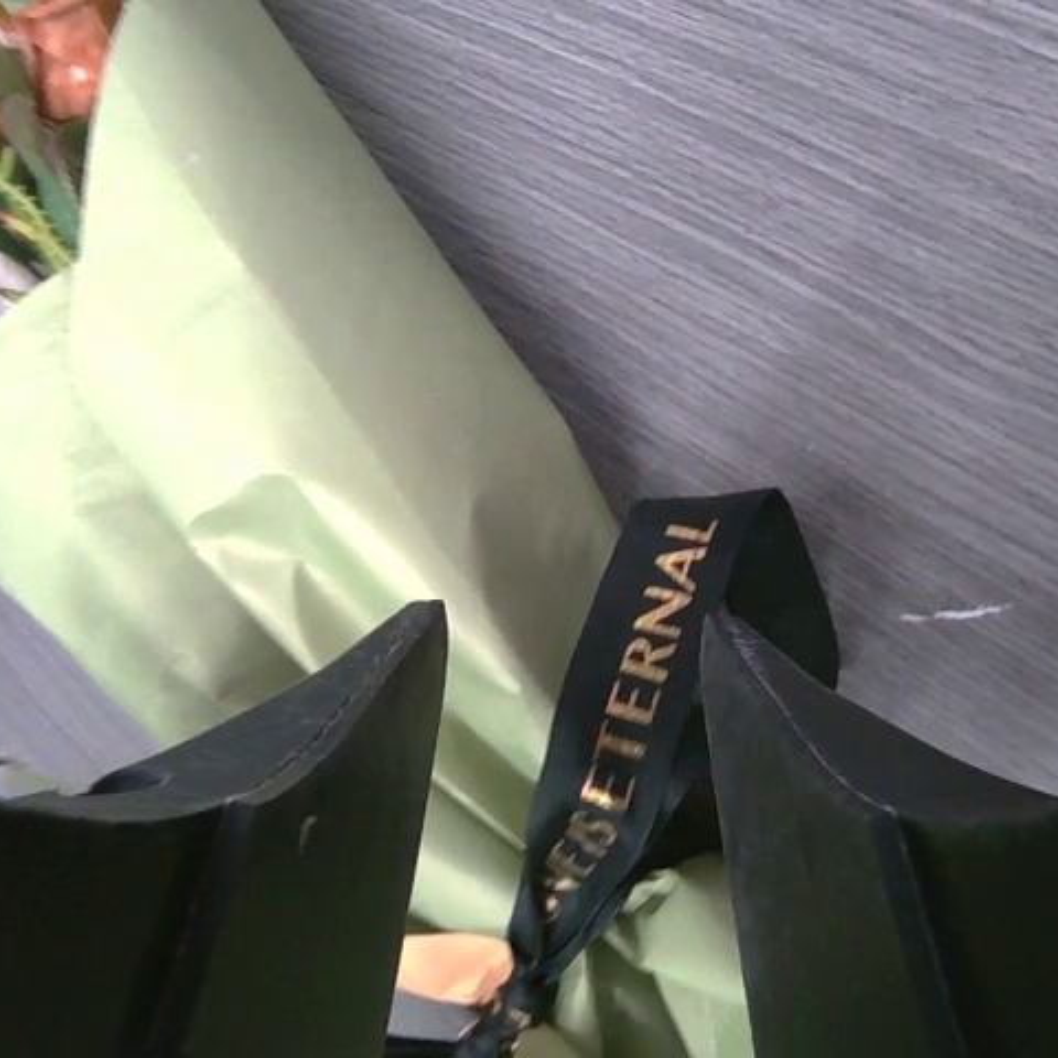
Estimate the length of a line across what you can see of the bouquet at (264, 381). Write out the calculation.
Real size ≈ 15.0 cm
Endpoints: (59, 638), (405, 206)
Apparent size = sqrt((405 - 59)^2 + (638 - 206)^2) = 553 px
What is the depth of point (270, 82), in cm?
21.0
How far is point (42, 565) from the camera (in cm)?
22.7
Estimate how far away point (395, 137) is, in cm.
26.2
